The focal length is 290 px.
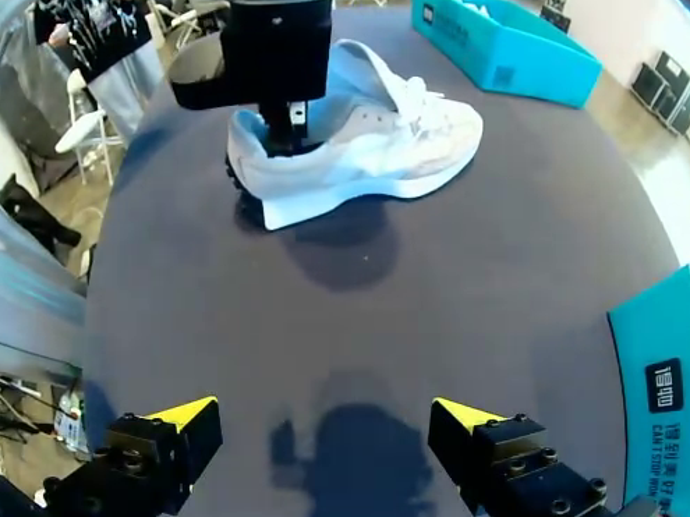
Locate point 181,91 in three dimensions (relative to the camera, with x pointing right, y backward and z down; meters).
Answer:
(-0.109, -0.157, -0.121)

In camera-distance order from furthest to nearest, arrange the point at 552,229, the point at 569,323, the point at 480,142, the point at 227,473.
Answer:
the point at 480,142 → the point at 552,229 → the point at 569,323 → the point at 227,473

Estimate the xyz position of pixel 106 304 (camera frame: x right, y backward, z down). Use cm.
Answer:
(-29.3, -27.1, 4.6)

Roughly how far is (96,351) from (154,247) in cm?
15.0

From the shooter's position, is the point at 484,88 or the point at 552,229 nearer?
the point at 552,229

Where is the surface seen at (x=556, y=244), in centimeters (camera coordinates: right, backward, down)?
(25.4, -28.5, -2.6)

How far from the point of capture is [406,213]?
0.999ft

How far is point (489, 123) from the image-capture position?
0.38m

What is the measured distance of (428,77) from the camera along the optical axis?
1.439ft

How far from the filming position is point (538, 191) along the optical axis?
1.050 ft

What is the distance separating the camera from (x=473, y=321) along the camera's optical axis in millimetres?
251

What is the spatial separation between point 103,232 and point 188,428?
15.84 inches

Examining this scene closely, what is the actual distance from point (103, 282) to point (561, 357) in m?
0.54

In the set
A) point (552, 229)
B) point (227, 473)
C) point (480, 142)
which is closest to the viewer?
point (227, 473)

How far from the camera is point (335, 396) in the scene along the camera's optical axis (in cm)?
22.6

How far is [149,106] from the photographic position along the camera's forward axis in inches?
18.53

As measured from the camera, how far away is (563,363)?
8.90 inches

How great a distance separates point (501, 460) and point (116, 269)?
1.350 ft

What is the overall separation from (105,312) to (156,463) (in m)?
0.32

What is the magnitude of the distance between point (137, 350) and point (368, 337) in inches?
9.64

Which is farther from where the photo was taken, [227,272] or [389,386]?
[227,272]

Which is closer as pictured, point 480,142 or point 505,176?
point 505,176

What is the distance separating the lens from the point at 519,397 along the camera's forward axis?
0.707ft
